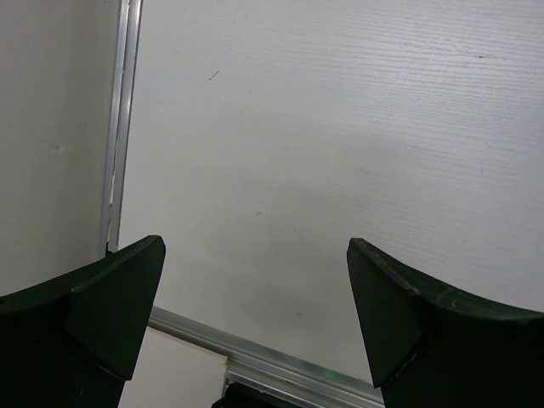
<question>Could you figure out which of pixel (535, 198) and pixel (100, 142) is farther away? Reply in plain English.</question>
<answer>Pixel (100, 142).</answer>
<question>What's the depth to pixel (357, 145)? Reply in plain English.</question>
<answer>Depth: 282 millimetres.</answer>
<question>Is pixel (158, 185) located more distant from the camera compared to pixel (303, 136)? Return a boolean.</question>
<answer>true</answer>
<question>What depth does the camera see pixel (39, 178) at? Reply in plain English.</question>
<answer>Somewhere near 338 millimetres.</answer>
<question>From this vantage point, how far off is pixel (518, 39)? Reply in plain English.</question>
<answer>The depth is 237 millimetres.</answer>
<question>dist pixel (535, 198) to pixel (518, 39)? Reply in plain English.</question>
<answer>Roughly 116 millimetres.</answer>
